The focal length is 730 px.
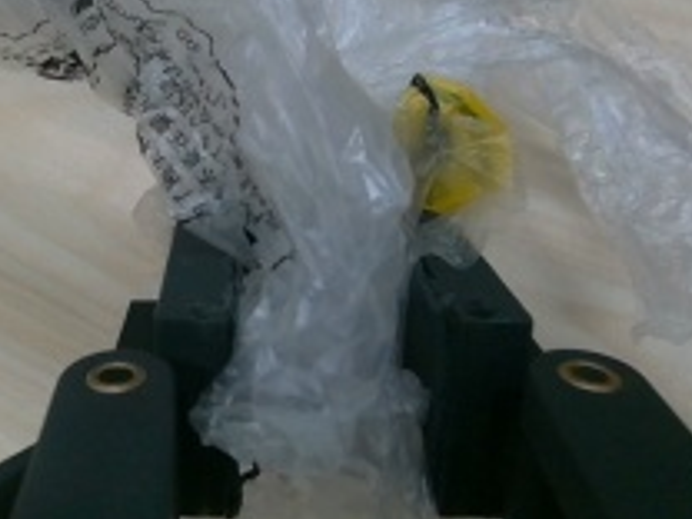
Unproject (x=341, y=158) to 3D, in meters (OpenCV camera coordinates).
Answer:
(-0.001, -0.012, 0.088)

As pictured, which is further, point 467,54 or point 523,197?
point 523,197

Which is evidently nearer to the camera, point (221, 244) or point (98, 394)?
point (98, 394)

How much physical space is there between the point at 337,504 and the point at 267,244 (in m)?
0.031

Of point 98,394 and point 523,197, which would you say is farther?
point 523,197

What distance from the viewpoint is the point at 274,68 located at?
0.282 ft

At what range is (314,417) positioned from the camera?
8.1 centimetres

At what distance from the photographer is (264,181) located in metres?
0.087

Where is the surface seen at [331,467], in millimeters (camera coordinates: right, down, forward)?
(-2, 23, 82)

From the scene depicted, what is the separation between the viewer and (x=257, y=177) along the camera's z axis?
0.087m

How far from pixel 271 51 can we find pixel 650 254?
0.057 m

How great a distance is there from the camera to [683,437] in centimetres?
6.8

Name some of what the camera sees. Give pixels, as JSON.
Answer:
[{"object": "crumpled clear plastic wrapper", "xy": [291, 148]}]

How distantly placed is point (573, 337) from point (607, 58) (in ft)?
0.176

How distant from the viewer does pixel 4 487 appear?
63 millimetres

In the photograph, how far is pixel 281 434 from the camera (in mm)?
80

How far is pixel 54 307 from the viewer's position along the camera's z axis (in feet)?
0.469
